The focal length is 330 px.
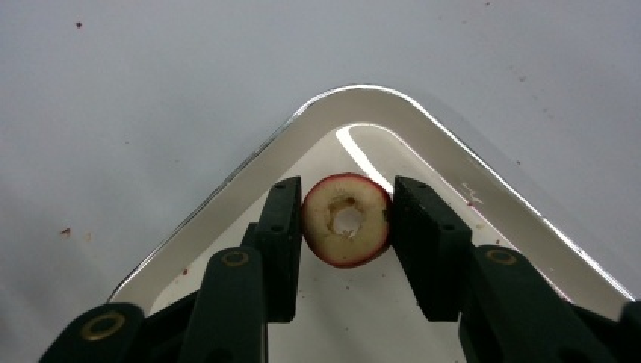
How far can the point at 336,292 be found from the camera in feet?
0.40

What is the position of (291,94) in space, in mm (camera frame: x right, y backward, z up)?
(-12, -140, 37)

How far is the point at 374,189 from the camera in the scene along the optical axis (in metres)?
0.09

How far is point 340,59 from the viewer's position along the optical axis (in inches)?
5.44

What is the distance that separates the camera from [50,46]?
0.16m

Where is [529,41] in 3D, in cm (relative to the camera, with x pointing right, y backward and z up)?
(8.2, -12.7, 5.4)

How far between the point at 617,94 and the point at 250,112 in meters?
0.14

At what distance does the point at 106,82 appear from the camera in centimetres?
15.5

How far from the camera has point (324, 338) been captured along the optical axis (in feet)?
0.40

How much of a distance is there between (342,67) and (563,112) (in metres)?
0.09

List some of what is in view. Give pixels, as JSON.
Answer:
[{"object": "cored ring", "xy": [345, 223]}]

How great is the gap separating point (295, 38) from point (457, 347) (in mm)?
137

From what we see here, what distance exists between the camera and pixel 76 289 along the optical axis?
0.14 m

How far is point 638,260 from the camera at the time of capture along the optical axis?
0.367 ft

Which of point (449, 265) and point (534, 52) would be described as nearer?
point (449, 265)

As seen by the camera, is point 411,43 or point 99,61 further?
point 99,61

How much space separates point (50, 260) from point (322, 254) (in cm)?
13.7
